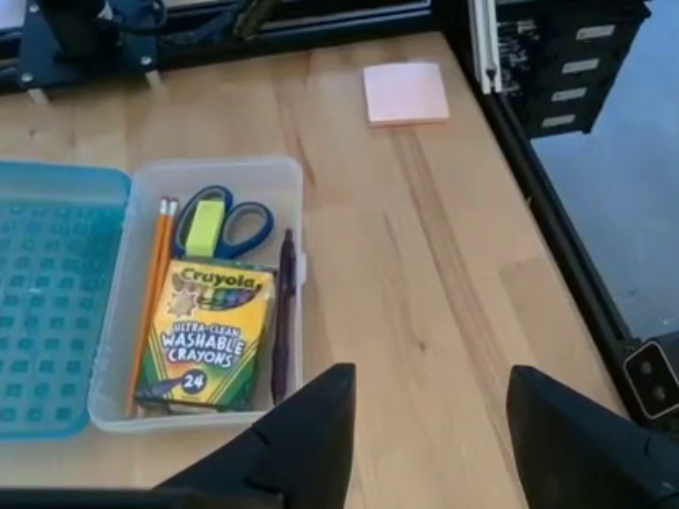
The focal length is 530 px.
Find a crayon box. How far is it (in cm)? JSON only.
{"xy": [206, 341], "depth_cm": 34.5}
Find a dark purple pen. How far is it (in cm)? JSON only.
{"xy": [285, 311], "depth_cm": 38.1}
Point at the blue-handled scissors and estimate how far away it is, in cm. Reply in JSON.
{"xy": [231, 223], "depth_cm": 42.5}
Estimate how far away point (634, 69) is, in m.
1.781
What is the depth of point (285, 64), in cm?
53.6
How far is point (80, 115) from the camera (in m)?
0.494
